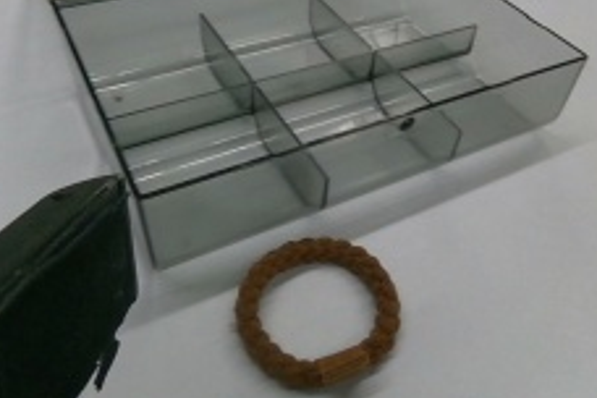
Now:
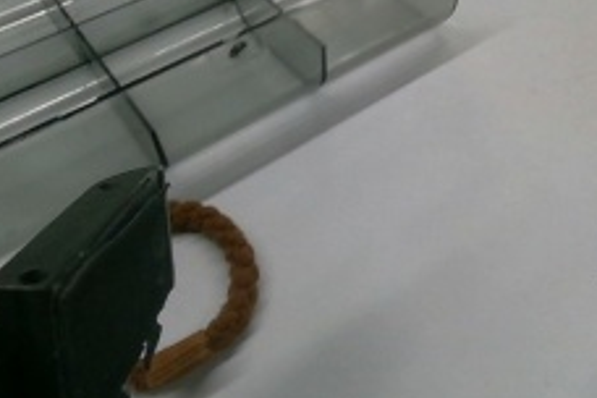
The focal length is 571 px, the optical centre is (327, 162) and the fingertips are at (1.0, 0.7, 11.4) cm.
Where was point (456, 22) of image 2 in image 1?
[552, 128]
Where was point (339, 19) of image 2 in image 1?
[468, 114]
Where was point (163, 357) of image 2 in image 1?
[327, 362]
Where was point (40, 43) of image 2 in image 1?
[217, 93]
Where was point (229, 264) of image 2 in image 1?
[375, 296]
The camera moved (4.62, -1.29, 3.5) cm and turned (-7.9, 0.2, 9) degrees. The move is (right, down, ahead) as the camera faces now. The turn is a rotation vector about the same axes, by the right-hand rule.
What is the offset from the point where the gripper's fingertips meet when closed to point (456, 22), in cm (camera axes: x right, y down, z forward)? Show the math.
Match in image 1: (552, 128)
Lens distortion: small
Without the rotation = (552, 128) rotated by (7.9, -0.2, -9) degrees = (540, 13)
Shift in x = 540 - 456 = 84 px
Pixels from centre = 540 - 327 = 213 px
Depth = (focal length · move right - pixels from centre · move ahead) / shift = (571 · 4.62 - 213 · 3.5) / 84 = (2638.02 - 745.5) / 84 = 1892.52 / 84 = 22.5 cm
Right of the camera = (x - centre x) · depth / focal length = (456 - 327) · 22.5 / 571 = 5.1 cm
Down from the camera = (y - centre y) · depth / focal length = (22 - 162) · 22.5 / 571 = -5.5 cm
From the fingertips = (right, down, depth) - fingertips = (5.1, -5.5, 22.5) - (1.0, 0.7, 11.4) = (4.1, -6.2, 11.1) cm
Is that point where the fingertips would close? no
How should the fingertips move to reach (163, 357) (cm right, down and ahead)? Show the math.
Match in image 1: (327, 362)
Lens distortion: small
Without the rotation = (327, 362) rotated by (7.9, -0.2, -9) degrees = (349, 275)
Shift in x = 349 - 163 = 186 px
Pixels from centre = 349 - 327 = 22 px
Depth = (focal length · move right - pixels from centre · move ahead) / shift = (571 · 4.62 - 22 · 3.5) / 186 = (2638.02 - 77) / 186 = 2561.02 / 186 = 13.8 cm
Right of the camera = (x - centre x) · depth / focal length = (163 - 327) · 13.8 / 571 = -4.0 cm
Down from the camera = (y - centre y) · depth / focal length = (357 - 162) · 13.8 / 571 = 4.7 cm
From the fingertips = (right, down, depth) - fingertips = (-4.0, 4.7, 13.8) - (1.0, 0.7, 11.4) = (-5.0, 4.0, 2.4) cm
Is that point where the fingertips would close? no
